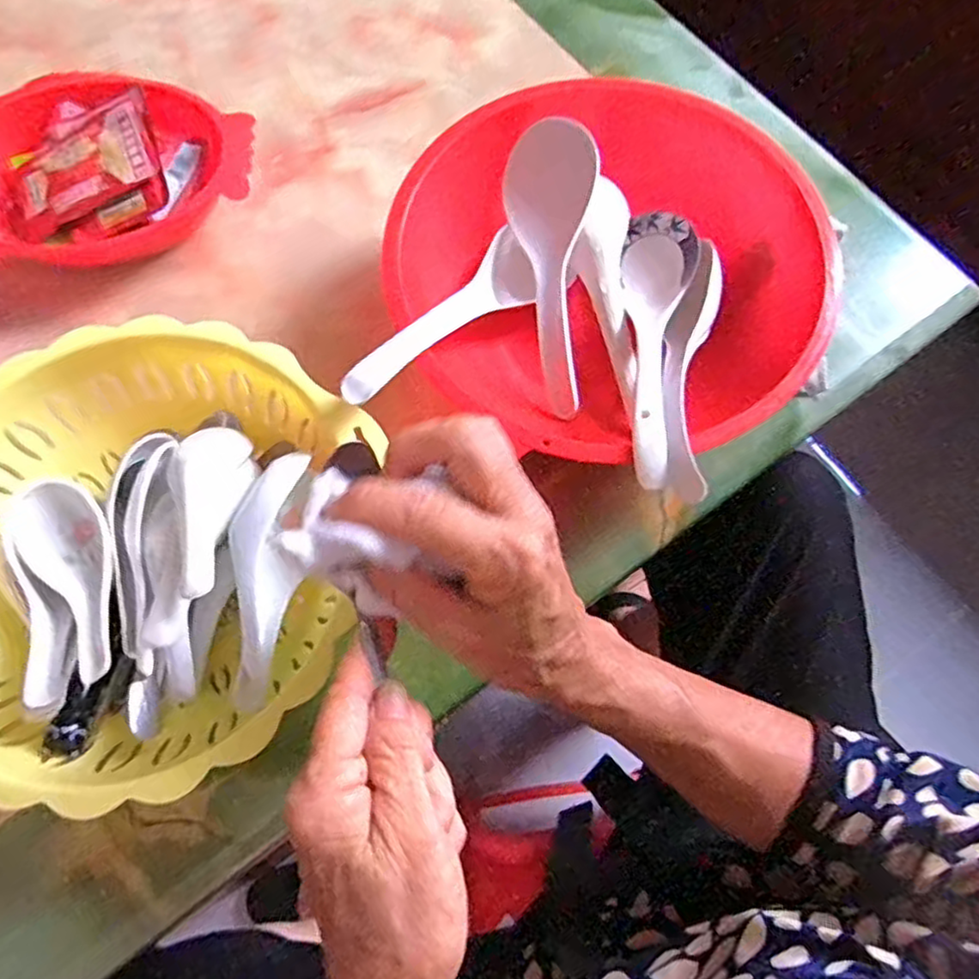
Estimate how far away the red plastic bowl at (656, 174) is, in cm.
42.5
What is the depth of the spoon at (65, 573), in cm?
35.7
